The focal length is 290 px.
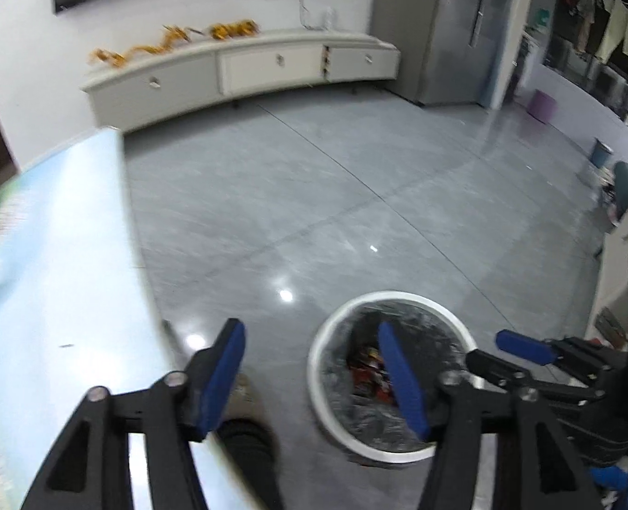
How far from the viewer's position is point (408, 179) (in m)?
1.053

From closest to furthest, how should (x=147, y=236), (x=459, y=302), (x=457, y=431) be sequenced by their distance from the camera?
(x=457, y=431) < (x=459, y=302) < (x=147, y=236)

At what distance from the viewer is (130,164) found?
1015mm

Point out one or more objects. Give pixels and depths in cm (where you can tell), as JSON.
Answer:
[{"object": "white TV cabinet", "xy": [243, 71], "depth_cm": 114.0}, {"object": "white round trash bin", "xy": [326, 418], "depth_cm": 28.9}, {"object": "pale printed cloth", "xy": [53, 270]}]

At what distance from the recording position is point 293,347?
60.8 centimetres

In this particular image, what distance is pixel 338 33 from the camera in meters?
1.362

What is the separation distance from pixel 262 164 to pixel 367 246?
20.63 inches

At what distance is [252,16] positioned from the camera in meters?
1.134

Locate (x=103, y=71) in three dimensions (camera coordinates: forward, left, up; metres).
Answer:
(0.831, 0.973, 0.839)

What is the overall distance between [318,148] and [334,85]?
938 millimetres

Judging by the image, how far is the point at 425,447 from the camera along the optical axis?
268mm

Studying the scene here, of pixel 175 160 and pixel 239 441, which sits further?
pixel 175 160

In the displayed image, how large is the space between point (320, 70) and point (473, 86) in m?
1.360

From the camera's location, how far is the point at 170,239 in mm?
778

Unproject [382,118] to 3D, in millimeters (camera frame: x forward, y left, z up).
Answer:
(1423, -385, 758)

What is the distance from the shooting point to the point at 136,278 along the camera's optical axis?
0.171 meters

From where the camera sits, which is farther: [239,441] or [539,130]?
[539,130]

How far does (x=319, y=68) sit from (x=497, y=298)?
141.9 cm
